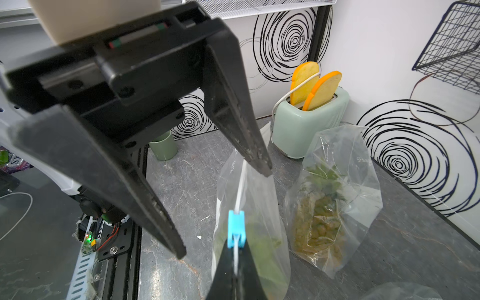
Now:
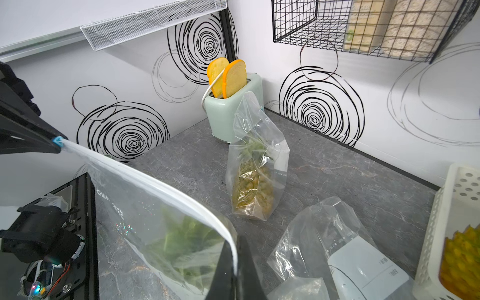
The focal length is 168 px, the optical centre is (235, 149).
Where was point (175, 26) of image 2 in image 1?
[269, 13]
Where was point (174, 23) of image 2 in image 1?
[272, 10]
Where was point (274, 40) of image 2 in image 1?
[414, 68]
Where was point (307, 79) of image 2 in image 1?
[411, 116]
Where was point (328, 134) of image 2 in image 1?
[412, 188]
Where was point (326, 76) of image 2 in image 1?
[446, 123]
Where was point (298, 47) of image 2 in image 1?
[418, 75]
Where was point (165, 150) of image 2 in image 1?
[218, 139]
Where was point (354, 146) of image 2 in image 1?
[448, 217]
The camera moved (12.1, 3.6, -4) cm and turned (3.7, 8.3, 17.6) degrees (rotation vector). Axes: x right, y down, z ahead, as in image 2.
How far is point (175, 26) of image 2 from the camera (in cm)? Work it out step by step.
Same point in image 1: (269, 13)
Lens distortion: small, but non-square pixels can throw off triangulation
Estimated depth: about 62.1 cm
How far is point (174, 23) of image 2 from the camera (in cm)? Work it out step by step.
Same point in image 1: (272, 10)
Lens distortion: small, but non-square pixels can throw off triangulation
Estimated depth: about 53.8 cm
